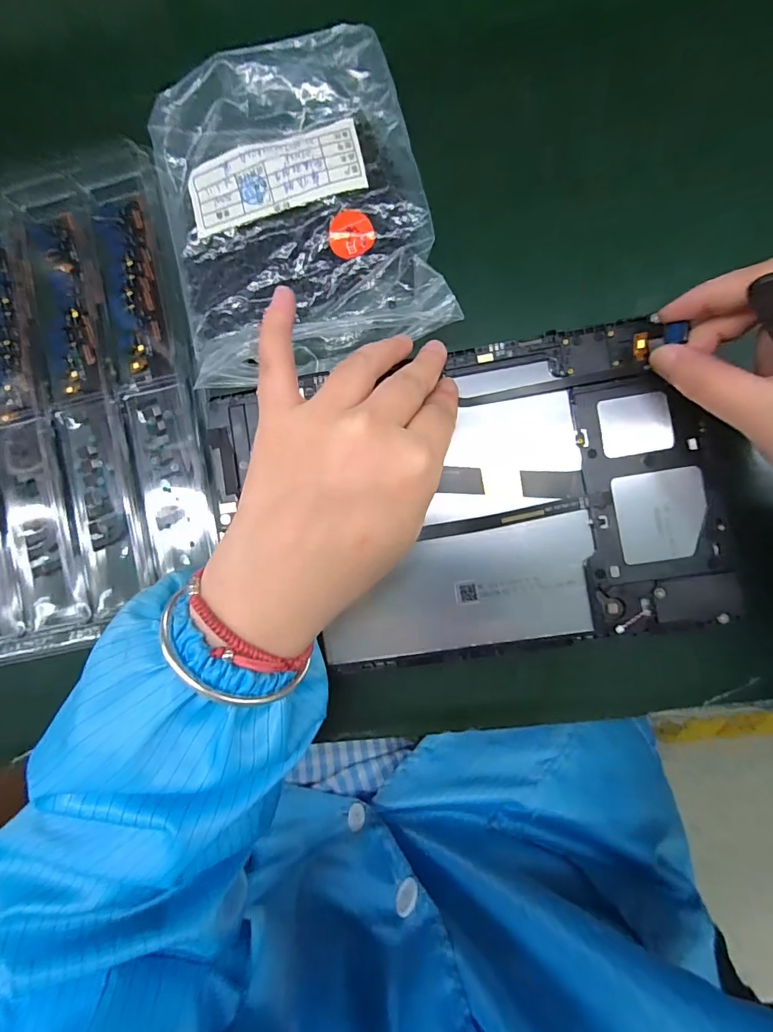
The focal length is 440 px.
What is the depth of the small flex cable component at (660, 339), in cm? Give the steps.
Opposite edges: (632, 351), (688, 323)
Physical span ≈ 2.8 cm
Apparent span = √((688 − 632)² + (351 − 323)²) = 63 px
Depth = focal length × physical span / apparent span = 440 × 2.8 / 63 = 19.6 cm
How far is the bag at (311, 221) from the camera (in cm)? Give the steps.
Opposite edges: (253, 46), (329, 371)
Physical span ≈ 18.0 cm
Apparent span = √((329 − 253)² + (371 − 46)²) = 334 px
Depth = focal length × physical span / apparent span = 440 × 18.0 / 334 = 23.7 cm
